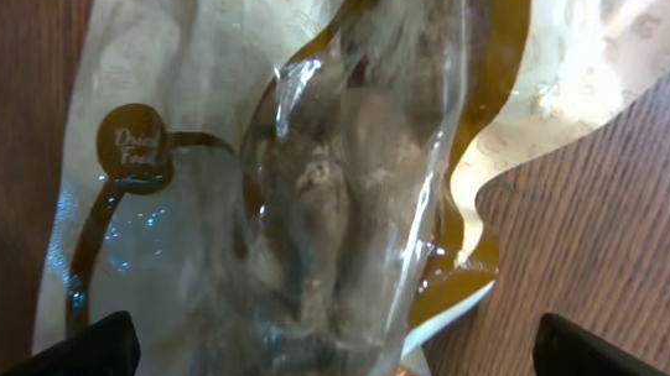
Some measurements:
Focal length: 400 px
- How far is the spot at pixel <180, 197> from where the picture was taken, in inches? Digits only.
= 4.2
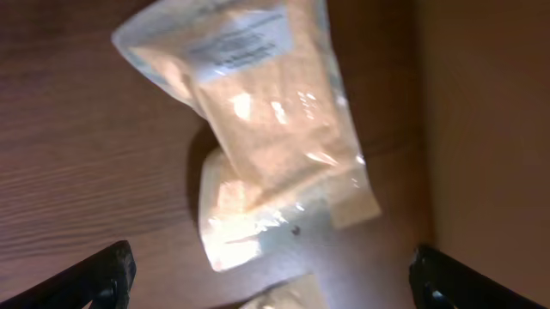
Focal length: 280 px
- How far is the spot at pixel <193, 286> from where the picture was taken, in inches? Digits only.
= 9.2
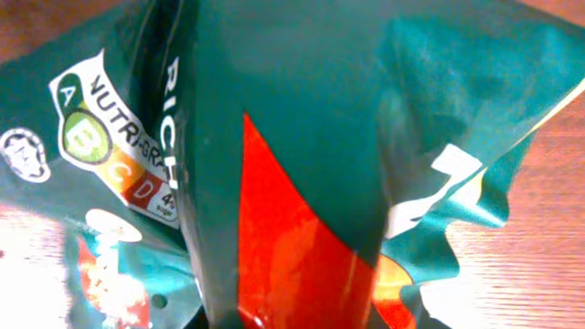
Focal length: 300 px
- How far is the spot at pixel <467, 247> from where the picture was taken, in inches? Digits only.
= 6.1
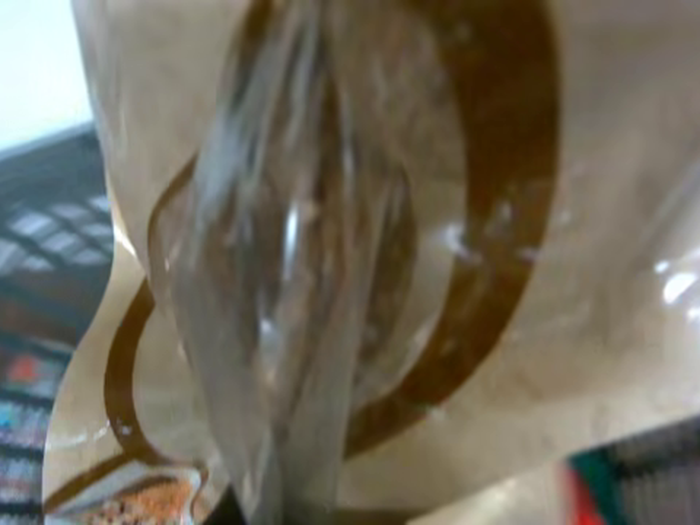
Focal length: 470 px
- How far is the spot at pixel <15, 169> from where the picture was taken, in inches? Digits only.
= 10.5
